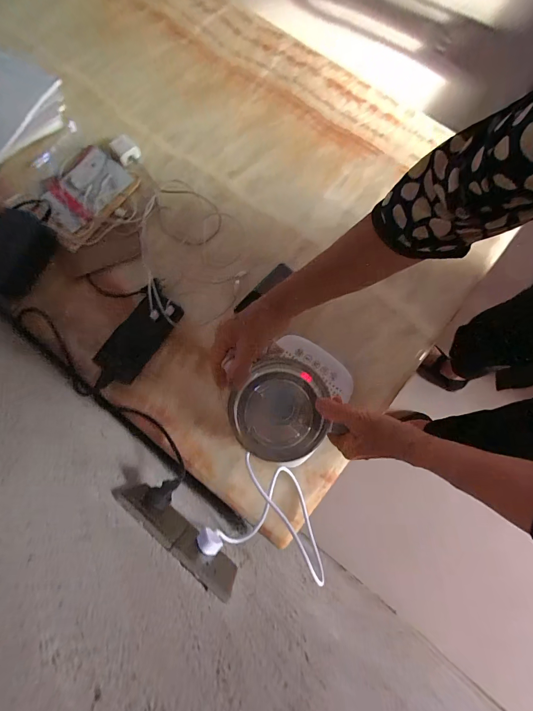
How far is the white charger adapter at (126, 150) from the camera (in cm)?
70.1
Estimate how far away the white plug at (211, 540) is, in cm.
43.7
